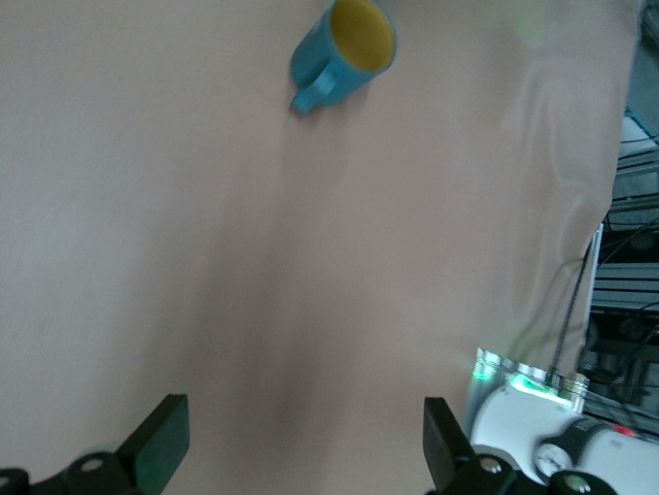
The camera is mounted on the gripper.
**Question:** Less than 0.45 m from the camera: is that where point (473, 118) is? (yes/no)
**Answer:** No.

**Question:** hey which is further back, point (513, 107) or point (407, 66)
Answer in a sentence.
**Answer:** Point (513, 107) is farther.

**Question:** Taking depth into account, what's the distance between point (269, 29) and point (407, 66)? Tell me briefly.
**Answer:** Somewhere around 0.193 m.

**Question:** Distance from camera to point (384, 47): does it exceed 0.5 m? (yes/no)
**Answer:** No.

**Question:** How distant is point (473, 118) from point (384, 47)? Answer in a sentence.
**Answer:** I get 0.239 m.

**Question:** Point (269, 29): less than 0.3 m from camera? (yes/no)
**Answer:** No.

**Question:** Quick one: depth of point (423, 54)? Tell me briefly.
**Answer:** Looks like 0.545 m.

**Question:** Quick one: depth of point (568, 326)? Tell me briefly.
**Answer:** 0.681 m.

